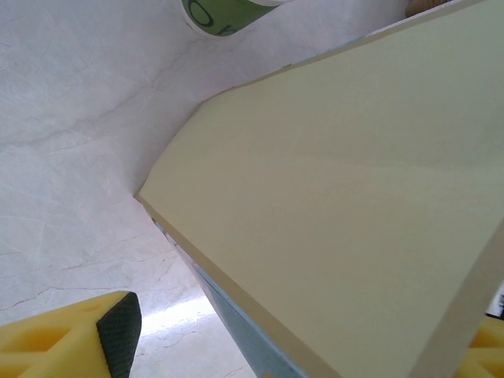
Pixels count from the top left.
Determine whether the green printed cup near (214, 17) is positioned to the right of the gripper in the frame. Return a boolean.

False

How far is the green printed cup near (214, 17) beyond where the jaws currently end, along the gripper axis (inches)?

Still 8.6 inches.

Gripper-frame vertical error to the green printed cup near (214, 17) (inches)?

Go 3.5 inches up.

